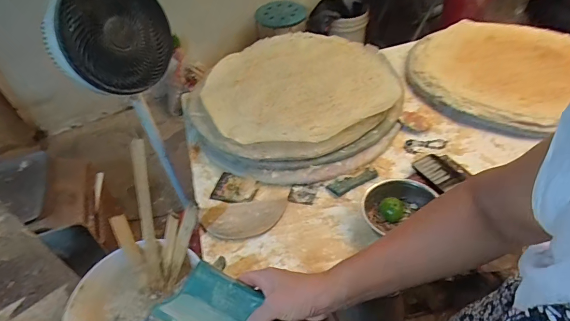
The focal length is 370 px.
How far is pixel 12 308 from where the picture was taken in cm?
73.6

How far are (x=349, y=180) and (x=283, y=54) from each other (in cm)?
59.4

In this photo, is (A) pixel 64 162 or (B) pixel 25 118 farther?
(B) pixel 25 118

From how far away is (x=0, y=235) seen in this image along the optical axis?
697 millimetres

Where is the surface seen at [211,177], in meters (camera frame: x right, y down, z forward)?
(-0.197, 0.045, 0.987)

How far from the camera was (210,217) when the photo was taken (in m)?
0.868

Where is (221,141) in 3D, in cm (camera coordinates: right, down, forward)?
(-17.2, -5.0, 99.2)

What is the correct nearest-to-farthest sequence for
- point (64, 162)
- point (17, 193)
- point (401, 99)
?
point (401, 99) < point (17, 193) < point (64, 162)

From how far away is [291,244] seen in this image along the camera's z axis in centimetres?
80.4

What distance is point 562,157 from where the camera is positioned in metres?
0.249

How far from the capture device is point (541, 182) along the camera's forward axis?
27.6 centimetres

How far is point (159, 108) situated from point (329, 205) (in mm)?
1838

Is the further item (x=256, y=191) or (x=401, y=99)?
(x=401, y=99)

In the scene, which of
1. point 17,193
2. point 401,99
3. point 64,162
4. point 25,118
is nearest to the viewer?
point 401,99

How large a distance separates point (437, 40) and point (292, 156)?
707mm

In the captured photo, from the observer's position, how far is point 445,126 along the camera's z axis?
102.1cm

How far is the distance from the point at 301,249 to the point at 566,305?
59.6 centimetres

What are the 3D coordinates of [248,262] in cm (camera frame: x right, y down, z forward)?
(-7.8, 21.6, 77.7)

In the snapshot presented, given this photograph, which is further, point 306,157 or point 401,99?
point 401,99

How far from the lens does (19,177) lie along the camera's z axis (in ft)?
4.030

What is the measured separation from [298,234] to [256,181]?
0.193 m

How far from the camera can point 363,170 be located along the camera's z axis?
2.997 ft

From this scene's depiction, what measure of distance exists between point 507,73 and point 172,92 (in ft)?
5.997
